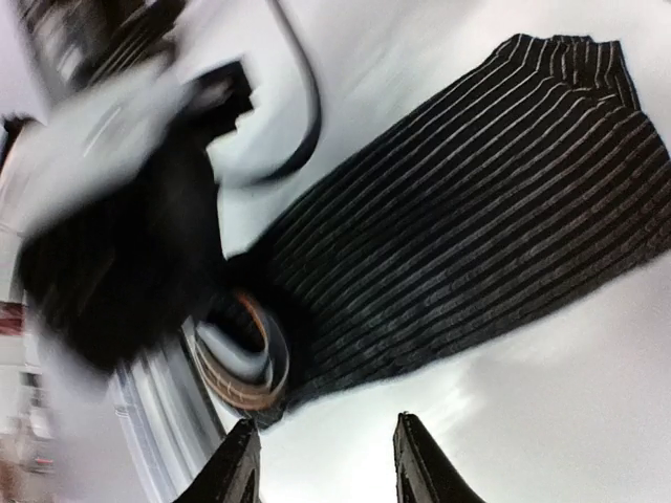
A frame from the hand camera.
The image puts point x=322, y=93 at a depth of 7.8 inches.
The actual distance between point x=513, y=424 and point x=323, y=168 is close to 6.0 inches.
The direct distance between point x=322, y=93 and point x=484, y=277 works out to 5.5 inches.
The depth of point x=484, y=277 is 5.1 inches.
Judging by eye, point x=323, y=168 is 7.4 inches from the camera.
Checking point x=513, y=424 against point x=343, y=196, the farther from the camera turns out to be point x=343, y=196.
